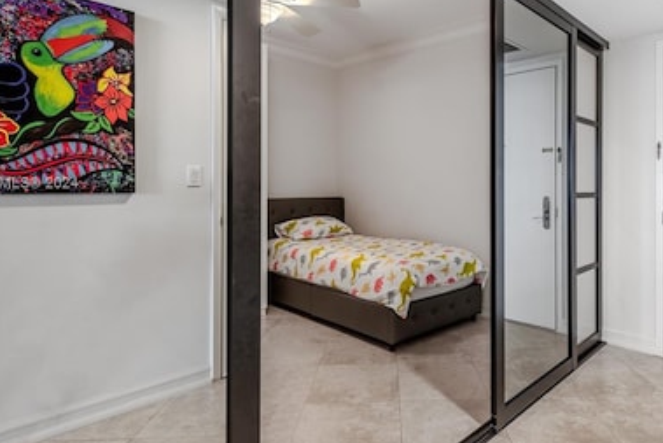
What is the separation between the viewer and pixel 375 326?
11.0 feet

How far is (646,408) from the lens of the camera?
7.06 ft

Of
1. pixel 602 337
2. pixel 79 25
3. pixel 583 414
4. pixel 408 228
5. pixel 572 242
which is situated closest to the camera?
pixel 79 25

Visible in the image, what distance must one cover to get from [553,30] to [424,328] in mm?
2359

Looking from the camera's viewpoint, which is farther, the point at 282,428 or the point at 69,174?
the point at 282,428

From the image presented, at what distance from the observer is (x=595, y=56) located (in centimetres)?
283

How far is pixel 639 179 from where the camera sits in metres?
2.76

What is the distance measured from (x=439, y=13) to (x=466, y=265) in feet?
6.95

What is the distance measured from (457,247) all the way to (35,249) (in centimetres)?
315

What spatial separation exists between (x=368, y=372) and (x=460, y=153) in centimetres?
216

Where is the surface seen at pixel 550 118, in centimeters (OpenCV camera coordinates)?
(143, -67, 251)

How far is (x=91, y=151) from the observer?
180 centimetres

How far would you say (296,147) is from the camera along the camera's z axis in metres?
4.95

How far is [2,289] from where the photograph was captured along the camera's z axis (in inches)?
62.1

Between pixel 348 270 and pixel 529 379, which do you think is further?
pixel 348 270

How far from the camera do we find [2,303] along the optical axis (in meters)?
1.58

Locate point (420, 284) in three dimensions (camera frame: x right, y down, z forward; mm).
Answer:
(715, 468, 3228)

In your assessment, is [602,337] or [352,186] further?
[352,186]

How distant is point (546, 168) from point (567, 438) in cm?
154

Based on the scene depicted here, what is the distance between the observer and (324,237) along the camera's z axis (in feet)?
15.1

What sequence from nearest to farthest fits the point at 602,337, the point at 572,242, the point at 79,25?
the point at 79,25, the point at 572,242, the point at 602,337

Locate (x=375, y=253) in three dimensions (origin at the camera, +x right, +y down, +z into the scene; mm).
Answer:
(423, 256, 3693)

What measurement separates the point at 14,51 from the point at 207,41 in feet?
1.89
